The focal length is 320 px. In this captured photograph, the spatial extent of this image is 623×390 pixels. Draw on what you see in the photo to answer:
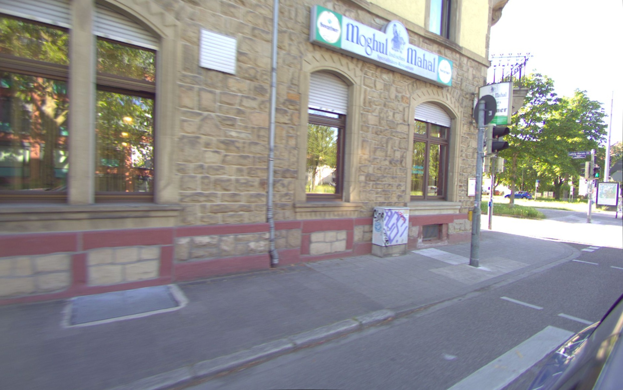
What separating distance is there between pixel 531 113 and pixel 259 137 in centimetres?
2195

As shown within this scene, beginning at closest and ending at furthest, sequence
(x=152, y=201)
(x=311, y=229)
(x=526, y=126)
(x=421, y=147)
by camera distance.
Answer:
(x=152, y=201) < (x=311, y=229) < (x=421, y=147) < (x=526, y=126)

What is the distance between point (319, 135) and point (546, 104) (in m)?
19.7

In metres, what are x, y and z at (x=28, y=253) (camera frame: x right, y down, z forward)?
(-3.20, 0.68, 3.69)

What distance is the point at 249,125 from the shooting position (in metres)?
5.14

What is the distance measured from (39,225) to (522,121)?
982 inches

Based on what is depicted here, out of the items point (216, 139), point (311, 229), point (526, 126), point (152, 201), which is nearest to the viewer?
point (152, 201)

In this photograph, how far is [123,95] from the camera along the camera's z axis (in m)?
4.73

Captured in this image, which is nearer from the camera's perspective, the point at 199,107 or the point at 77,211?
the point at 77,211

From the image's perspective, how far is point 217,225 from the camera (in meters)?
4.92

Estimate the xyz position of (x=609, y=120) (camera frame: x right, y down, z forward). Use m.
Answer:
(35.78, -8.08, 38.18)

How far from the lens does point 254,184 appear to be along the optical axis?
5.29 m

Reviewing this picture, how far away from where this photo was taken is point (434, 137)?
8.47m

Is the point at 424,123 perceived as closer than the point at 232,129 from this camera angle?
No

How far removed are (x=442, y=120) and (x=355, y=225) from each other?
4101 mm

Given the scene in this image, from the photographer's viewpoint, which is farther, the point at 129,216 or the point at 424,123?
the point at 424,123

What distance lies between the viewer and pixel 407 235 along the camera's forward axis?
279 inches

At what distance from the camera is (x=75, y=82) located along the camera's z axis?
3906 millimetres

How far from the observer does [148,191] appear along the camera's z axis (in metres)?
4.63

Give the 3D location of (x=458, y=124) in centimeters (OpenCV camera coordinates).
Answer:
(412, -175, 875)

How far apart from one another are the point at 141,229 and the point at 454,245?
23.5 ft

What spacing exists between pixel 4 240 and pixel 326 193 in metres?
4.84

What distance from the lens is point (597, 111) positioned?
125 ft
